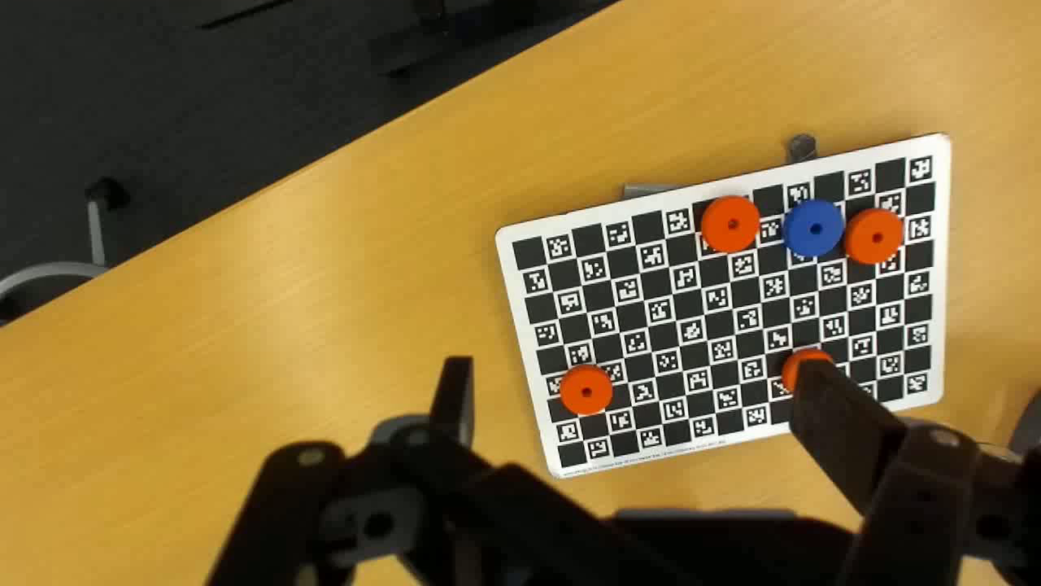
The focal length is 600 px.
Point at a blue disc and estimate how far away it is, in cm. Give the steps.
Location: (801, 231)
Edge pixels: (783, 228), (843, 228)
Size in the image = 843 - 783 = 60 px
Physical size ≈ 3.8 cm
Distance = focal length · physical size / size in the image = 600 · 3.8 / 60 = 38.0 cm
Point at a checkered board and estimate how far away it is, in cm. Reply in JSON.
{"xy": [708, 326], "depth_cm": 41.6}
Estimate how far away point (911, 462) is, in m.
0.104
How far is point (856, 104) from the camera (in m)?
0.391
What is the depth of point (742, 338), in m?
0.420
